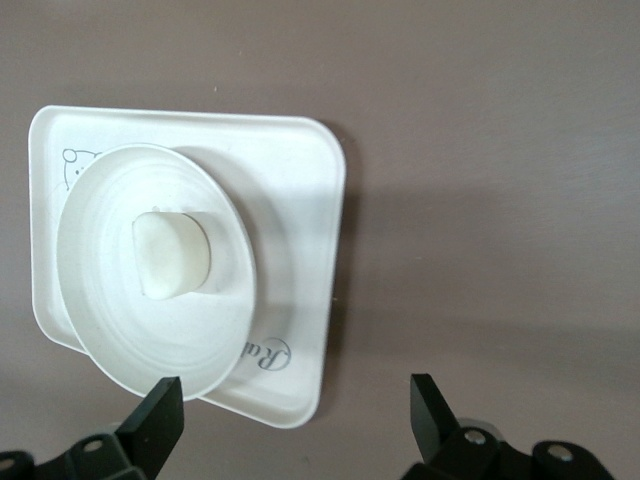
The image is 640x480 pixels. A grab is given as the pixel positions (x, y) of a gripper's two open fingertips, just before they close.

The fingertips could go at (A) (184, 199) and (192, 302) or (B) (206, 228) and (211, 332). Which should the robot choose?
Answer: A

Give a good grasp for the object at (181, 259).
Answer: [[176, 195], [185, 306]]

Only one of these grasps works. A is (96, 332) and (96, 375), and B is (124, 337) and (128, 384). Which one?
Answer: B

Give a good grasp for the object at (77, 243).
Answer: [[123, 141], [132, 180]]

